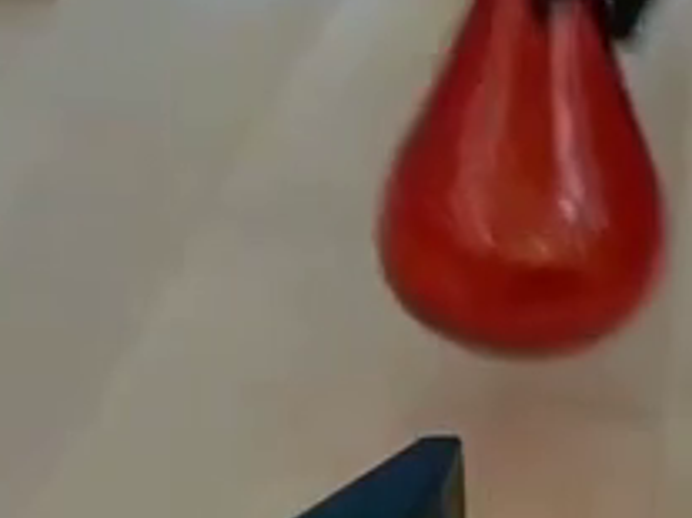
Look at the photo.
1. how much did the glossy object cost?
Can't tell its price from a photo.
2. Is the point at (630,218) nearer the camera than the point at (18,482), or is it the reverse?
Going with the point at (630,218).
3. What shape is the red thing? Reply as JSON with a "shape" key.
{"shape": "teardrop"}
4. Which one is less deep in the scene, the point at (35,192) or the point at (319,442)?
the point at (319,442)
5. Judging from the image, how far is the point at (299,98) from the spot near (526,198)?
Estimated: 183 millimeters.
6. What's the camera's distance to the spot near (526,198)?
215 millimeters, roughly.
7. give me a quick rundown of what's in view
A shiny red, bulb-shaped object hangs into the upper right, with something black at its narrow top. A dark blue, angular piece pokes in from the bottom edge. Behind them is a plain, blurry beige-grey surface.
